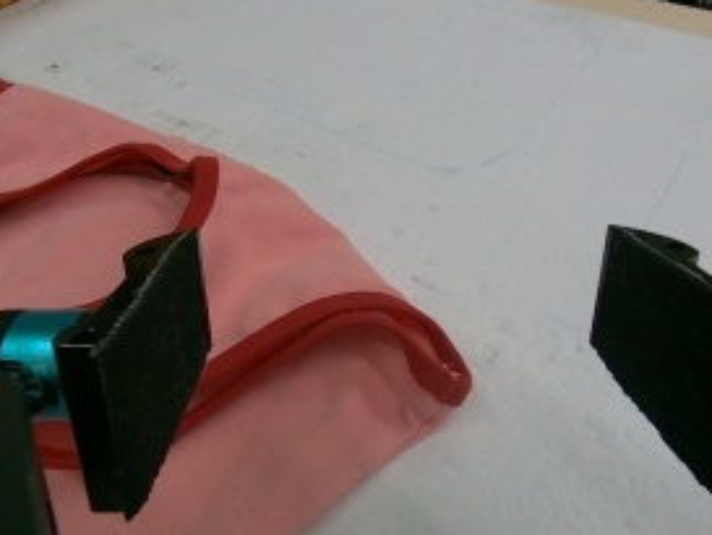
If I'm looking through this camera, how far away is point (x=14, y=426)?
A: 41 millimeters
B: 59 millimeters
B

nearer the camera? point (x=486, y=301) or point (x=528, y=460)
A: point (x=486, y=301)
B: point (x=528, y=460)
B

Point (x=551, y=170) is how far from the camera?
A: 268 millimeters
B: 573 millimeters
A

Please tell me the depth of point (x=436, y=330) as seen from the camera.
A: 304 millimeters
B: 188 millimeters
C: 116 millimeters
D: 72 millimeters
B

How far does point (x=635, y=254) sit from point (x=551, y=170)?
A: 97 millimeters
B: 184 millimeters
C: 347 millimeters
D: 52 millimeters
B

